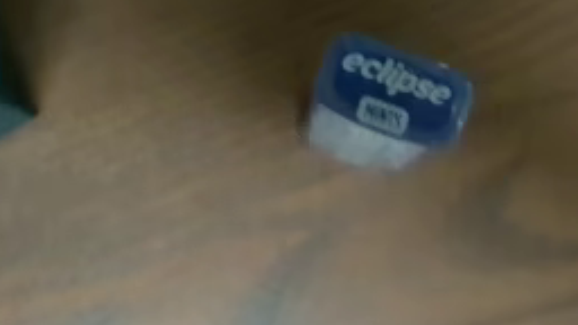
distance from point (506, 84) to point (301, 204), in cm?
8.7 cm
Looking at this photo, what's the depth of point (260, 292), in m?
0.261 m
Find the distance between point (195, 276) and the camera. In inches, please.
10.3 in
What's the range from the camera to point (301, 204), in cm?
26.5 cm
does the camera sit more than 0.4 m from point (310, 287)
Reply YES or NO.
NO
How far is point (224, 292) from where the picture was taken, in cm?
26.0 cm
